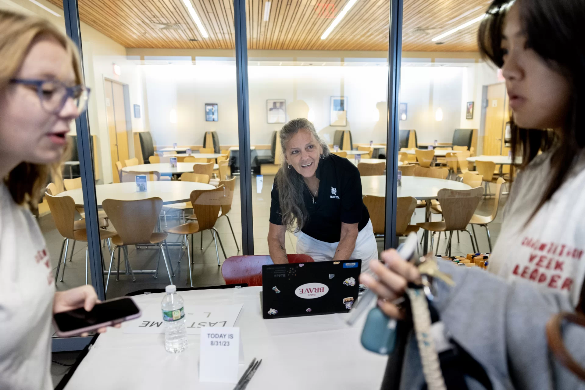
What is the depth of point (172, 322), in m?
1.403
